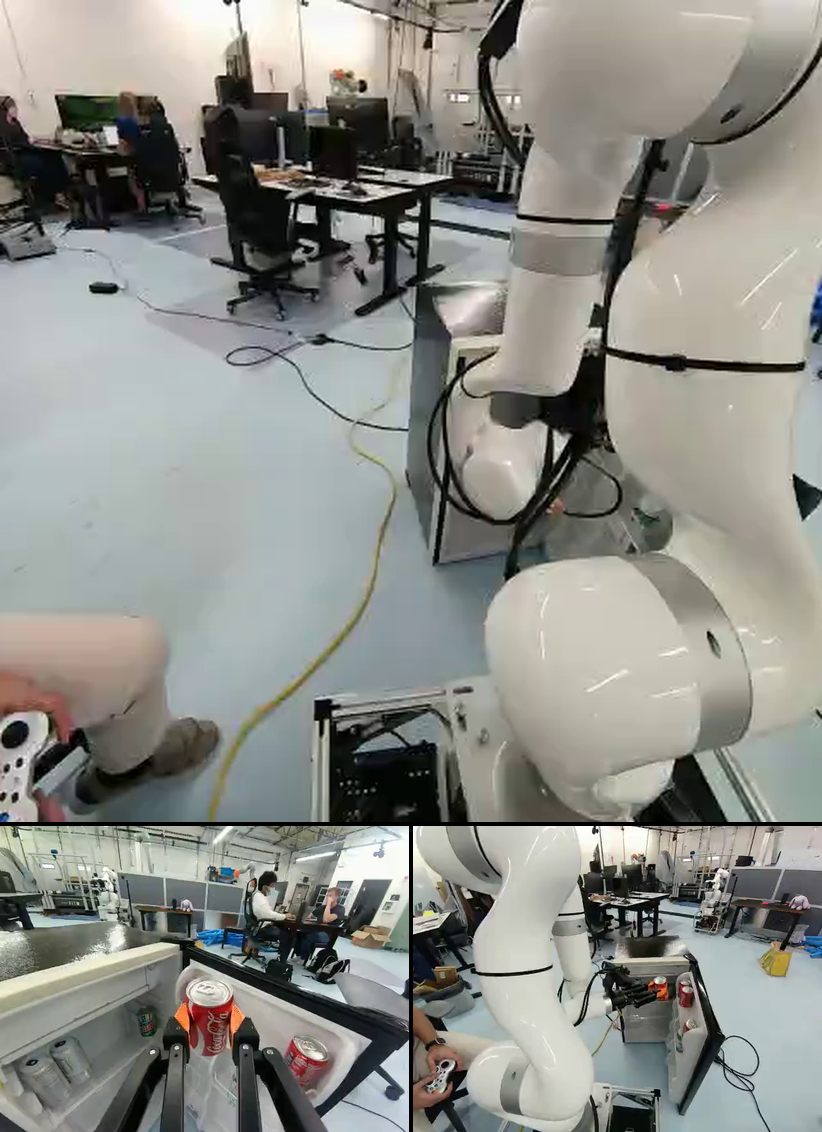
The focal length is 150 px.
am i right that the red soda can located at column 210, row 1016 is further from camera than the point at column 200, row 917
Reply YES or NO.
NO

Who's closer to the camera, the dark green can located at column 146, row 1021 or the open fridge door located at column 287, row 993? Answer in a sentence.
The open fridge door is closest.

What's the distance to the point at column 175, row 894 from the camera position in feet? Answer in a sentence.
It's 10.6 feet away.

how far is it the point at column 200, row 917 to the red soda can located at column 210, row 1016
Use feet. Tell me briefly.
roughly 12.5 feet

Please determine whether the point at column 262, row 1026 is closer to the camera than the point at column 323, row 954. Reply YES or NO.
YES

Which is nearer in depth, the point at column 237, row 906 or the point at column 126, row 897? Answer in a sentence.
The point at column 126, row 897 is closer to the camera.

